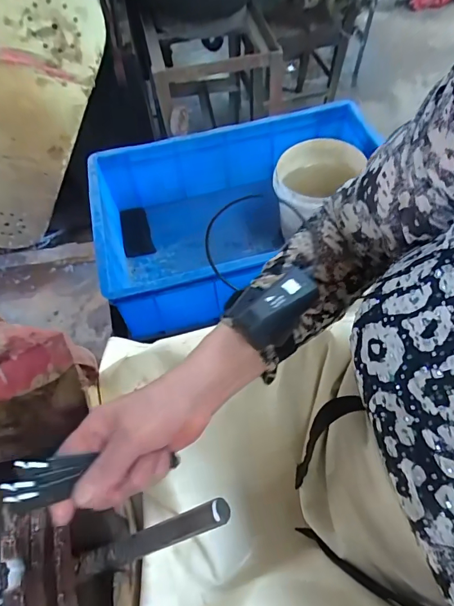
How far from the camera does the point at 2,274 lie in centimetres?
160.3

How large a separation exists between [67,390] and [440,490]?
1.322ft

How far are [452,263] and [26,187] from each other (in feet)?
4.342

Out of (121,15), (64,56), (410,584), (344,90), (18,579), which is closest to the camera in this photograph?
(410,584)

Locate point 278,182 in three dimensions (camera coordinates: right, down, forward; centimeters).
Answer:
(9.1, -21.1, 73.2)

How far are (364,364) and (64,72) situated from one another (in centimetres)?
110.4

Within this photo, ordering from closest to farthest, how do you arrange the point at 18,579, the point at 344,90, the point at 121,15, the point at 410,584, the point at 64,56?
the point at 410,584 → the point at 18,579 → the point at 64,56 → the point at 121,15 → the point at 344,90

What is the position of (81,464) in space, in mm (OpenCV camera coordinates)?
(-108, 121, 306)

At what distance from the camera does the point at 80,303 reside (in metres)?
1.577

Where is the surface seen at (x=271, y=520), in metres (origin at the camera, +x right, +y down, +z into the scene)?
(0.048, 0.233, 0.437)

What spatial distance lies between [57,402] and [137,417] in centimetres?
24.3

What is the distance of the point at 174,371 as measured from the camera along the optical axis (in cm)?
32.2

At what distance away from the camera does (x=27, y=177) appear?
1250 millimetres

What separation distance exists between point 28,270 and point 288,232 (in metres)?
1.191

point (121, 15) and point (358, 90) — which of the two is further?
point (358, 90)

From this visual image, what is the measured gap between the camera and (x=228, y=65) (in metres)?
1.255

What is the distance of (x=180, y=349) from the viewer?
44.6 centimetres

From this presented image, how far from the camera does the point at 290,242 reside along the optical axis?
0.380 meters

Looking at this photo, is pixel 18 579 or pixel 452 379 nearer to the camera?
pixel 452 379

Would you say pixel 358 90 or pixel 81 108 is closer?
pixel 81 108

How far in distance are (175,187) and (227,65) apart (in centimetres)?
59.5

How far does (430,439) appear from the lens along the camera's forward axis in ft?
0.701

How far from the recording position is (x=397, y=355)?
0.238 meters
